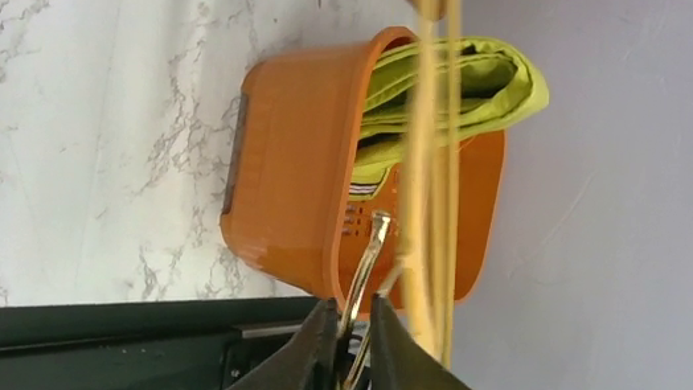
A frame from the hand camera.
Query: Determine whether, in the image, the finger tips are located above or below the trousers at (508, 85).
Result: Below
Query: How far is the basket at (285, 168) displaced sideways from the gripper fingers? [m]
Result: left 0.064
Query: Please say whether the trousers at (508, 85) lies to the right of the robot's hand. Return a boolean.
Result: True
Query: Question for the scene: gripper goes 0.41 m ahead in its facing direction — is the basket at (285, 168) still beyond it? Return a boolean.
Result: False
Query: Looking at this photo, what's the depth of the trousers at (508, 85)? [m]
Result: 0.436
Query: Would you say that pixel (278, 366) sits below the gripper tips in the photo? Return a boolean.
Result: True
